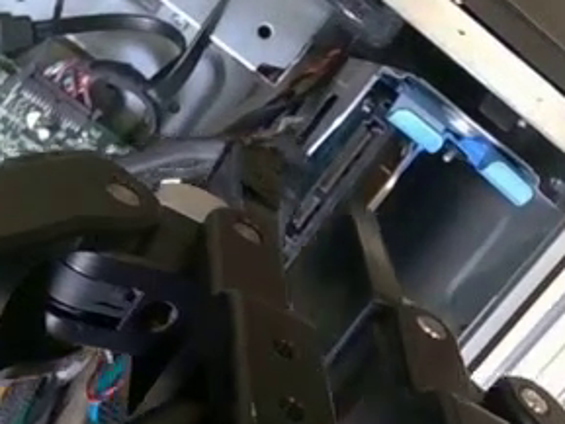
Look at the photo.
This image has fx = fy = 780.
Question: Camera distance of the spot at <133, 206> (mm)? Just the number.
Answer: 109

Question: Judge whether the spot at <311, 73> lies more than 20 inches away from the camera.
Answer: no

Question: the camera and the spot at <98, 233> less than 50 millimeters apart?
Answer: no

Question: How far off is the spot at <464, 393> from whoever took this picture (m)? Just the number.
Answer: 0.111

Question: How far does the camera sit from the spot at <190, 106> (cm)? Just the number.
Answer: 35.7

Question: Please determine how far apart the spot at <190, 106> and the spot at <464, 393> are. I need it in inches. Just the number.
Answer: 10.5

